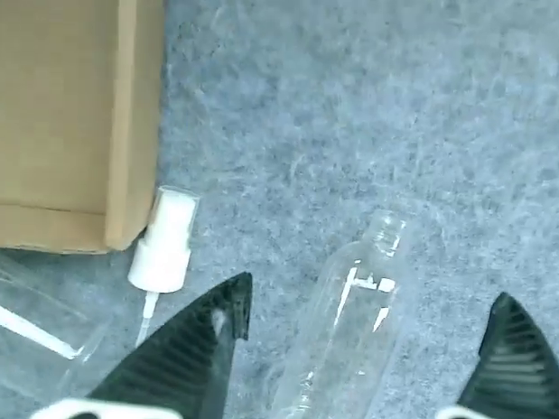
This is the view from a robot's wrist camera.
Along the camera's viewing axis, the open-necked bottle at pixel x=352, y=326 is 0.191 meters out.
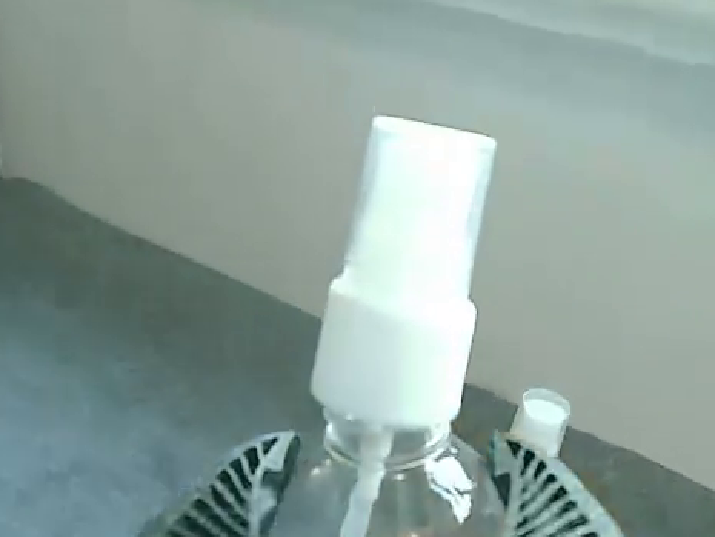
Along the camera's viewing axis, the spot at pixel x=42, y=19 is 0.598 meters out.
